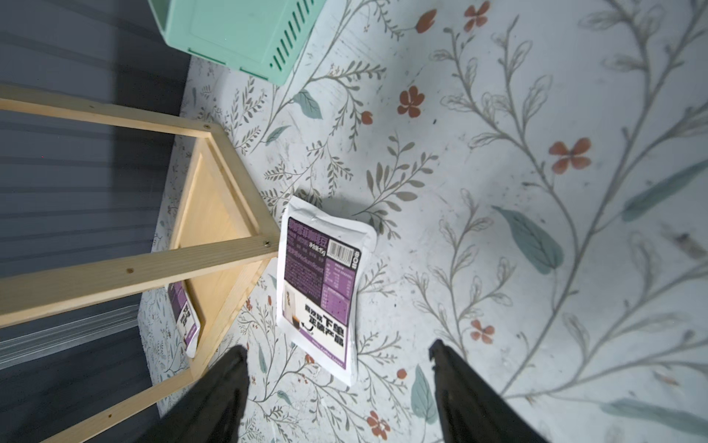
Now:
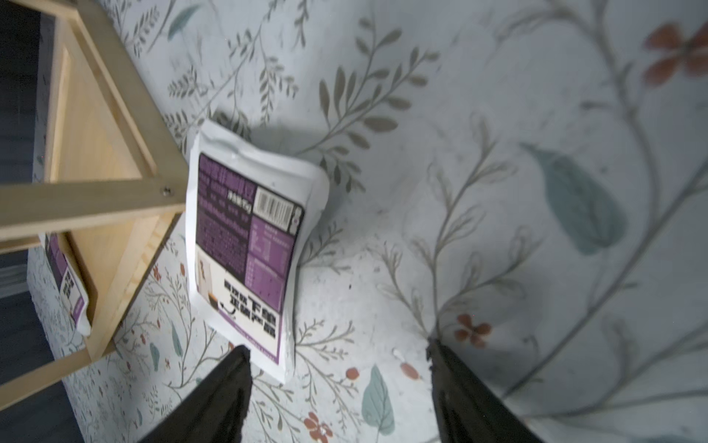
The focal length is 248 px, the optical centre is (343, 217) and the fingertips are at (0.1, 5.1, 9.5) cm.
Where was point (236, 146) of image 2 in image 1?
[314, 212]
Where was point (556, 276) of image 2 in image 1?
[529, 289]
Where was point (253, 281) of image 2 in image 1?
[327, 304]
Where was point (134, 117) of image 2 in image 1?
[244, 195]
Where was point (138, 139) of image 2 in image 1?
[247, 209]
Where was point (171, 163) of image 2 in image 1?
[268, 224]
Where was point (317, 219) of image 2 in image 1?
[369, 258]
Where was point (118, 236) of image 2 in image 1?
[228, 277]
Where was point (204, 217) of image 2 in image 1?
[291, 260]
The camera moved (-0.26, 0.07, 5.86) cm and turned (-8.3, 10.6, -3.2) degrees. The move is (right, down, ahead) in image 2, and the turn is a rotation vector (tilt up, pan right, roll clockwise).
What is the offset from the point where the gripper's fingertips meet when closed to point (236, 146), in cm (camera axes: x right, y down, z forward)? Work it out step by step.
Same point in image 1: (314, 212)
Lens distortion: small
Corrected for the turn = (314, 212) rotated by (8.3, -10.6, 3.2) degrees = (266, 172)
Disparity in x = 266 - 236 = 30 px
Pixels from centre = 266 - 343 = -77 px
Depth = (focal length · move right - pixels from centre · move ahead) / disparity = (248 · (-0.26) - (-77) · 5.86) / 30 = (-64.48 - (-451.22)) / 30 = 386.74 / 30 = 12.9 cm
Right of the camera ≈ -5.5 cm
Down from the camera ≈ -3.4 cm
From the fingertips = (right, down, depth) - fingertips = (-5.5, -3.4, 12.9) - (0.1, 5.1, 9.5) = (-5.6, -8.5, 3.4) cm
Between the fingers? no
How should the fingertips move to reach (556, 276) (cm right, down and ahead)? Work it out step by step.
Same point in image 1: (529, 289)
Lens distortion: small
Corrected for the turn = (529, 289) rotated by (8.3, -10.6, 3.2) degrees = (458, 254)
Disparity in x = 458 - 556 = -98 px
Pixels from centre = 458 - 343 = 115 px
Depth = (focal length · move right - pixels from centre · move ahead) / disparity = (248 · (-0.26) - 115 · 5.86) / (-98) = (-64.48 - 673.9) / (-98) = -738.38 / (-98) = 7.5 cm
Right of the camera = (x - centre x) · depth / focal length = (556 - 343) · 7.5 / 248 = 6.4 cm
Down from the camera = (y - centre y) · depth / focal length = (276 - 217) · 7.5 / 248 = 1.8 cm
From the fingertips = (right, down, depth) - fingertips = (6.4, 1.8, 7.5) - (0.1, 5.1, 9.5) = (6.3, -3.3, -2.0) cm
Between the fingers? no
